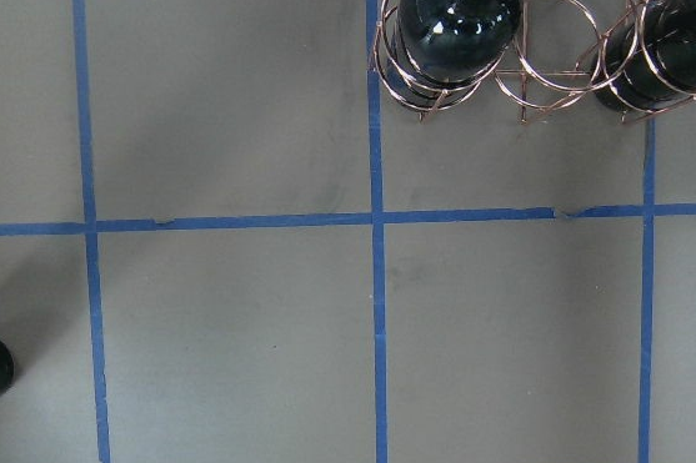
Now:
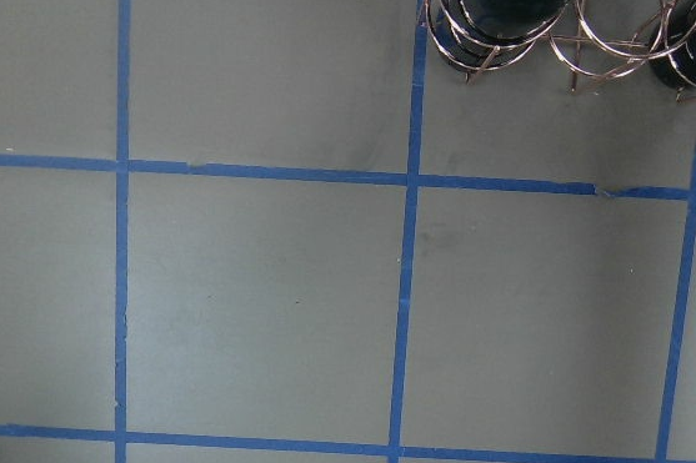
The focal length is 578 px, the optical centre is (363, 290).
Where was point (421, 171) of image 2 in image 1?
[385, 209]
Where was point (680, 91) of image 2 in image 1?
[624, 114]
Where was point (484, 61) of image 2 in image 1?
[435, 102]
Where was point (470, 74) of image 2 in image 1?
[423, 113]
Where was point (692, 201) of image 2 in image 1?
[647, 216]
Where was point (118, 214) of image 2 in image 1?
[89, 274]
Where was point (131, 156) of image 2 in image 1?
[99, 217]
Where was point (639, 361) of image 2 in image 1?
[612, 374]
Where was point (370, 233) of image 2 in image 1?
[341, 273]
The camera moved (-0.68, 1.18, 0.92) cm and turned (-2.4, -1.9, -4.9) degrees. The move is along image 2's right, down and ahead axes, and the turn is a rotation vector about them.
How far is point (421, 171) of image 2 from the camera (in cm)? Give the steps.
In image 1: (385, 209)
Lens distortion: small
Without the rotation = (385, 209) rotated by (2.4, 1.9, 4.9) degrees = (412, 187)
Disparity in y = 187 − 171 = 16 px
Pixels from centre = 187 − 290 = -103 px
Depth = (focal length × move down − pixels from centre × move ahead) / disparity = (578 × 1.18 − (-103) × 0.92) / 16 = (682.04 − (-94.76)) / 16 = 776.8 / 16 = 48.5 cm
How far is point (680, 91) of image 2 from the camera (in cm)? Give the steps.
In image 1: (624, 114)
Lens distortion: small
Without the rotation = (624, 114) rotated by (2.4, 1.9, 4.9) degrees = (667, 109)
Disparity in y = 109 − 91 = 18 px
Pixels from centre = 109 − 290 = -181 px
Depth = (focal length × move down − pixels from centre × move ahead) / disparity = (578 × 1.18 − (-181) × 0.92) / 18 = (682.04 − (-166.52)) / 18 = 848.56 / 18 = 47.1 cm
